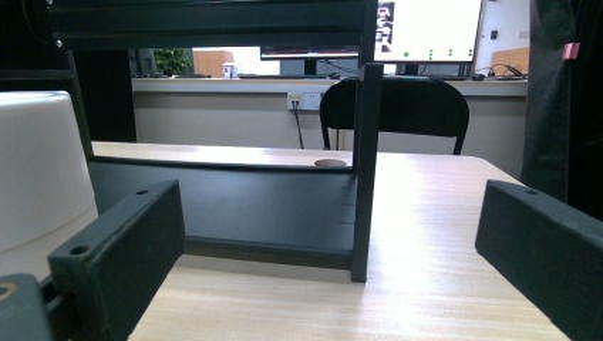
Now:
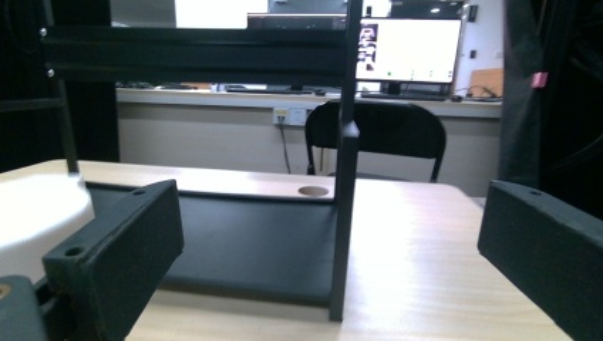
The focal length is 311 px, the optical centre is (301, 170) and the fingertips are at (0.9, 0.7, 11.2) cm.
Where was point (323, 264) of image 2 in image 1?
[343, 226]
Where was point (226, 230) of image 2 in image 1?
[240, 197]
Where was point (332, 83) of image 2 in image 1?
[349, 40]
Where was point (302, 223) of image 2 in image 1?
[319, 190]
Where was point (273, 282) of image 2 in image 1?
[289, 241]
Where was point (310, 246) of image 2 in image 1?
[328, 210]
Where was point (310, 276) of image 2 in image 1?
[329, 236]
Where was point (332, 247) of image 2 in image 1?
[352, 212]
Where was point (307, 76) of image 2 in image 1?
[324, 33]
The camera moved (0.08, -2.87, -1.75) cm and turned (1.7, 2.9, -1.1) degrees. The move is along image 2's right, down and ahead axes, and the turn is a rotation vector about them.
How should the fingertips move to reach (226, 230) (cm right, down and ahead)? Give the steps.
Match in image 1: (240, 197)
Lens distortion: small
Corrected for the turn = (240, 197) rotated by (-1.7, -2.9, 1.1) degrees = (223, 205)
Parallax in y = 205 - 230 = -25 px
Pixels from centre = 205 - 170 = 35 px
Depth = (focal length · move down - pixels from centre · move ahead) / parallax = (311 · (-2.87) - 35 · (-1.75)) / (-25) = (-892.57 - (-61.25)) / (-25) = -831.32 / (-25) = 33.3 cm
Right of the camera = (x - centre x) · depth / focal length = (226 - 301) · 33.3 / 311 = -8.0 cm
Down from the camera = (y - centre y) · depth / focal length = (230 - 170) · 33.3 / 311 = 6.4 cm
Offset = (right, down, depth) - fingertips = (-8.0, 6.4, 33.3) - (0.9, 0.7, 11.2) = (-8.9, 5.7, 22.1) cm
Would closing now pinch that exact spot? no
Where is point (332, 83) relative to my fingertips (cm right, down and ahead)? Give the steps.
Match in image 1: (349, 40)
Lens distortion: small
Corrected for the turn = (349, 40) rotated by (-1.7, -2.9, 1.1) degrees = (335, 52)
Parallax in y = 52 - 83 = -31 px
Pixels from centre = 52 - 170 = -118 px
Depth = (focal length · move down - pixels from centre · move ahead) / parallax = (311 · (-2.87) - (-118) · (-1.75)) / (-31) = (-892.57 - 206.5) / (-31) = -1099.07 / (-31) = 35.5 cm
Right of the camera = (x - centre x) · depth / focal length = (332 - 301) · 35.5 / 311 = 3.5 cm
Down from the camera = (y - centre y) · depth / focal length = (83 - 170) · 35.5 / 311 = -9.9 cm
Offset = (right, down, depth) - fingertips = (3.5, -9.9, 35.5) - (0.9, 0.7, 11.2) = (2.6, -10.6, 24.3) cm
Would closing now pinch that exact spot? no
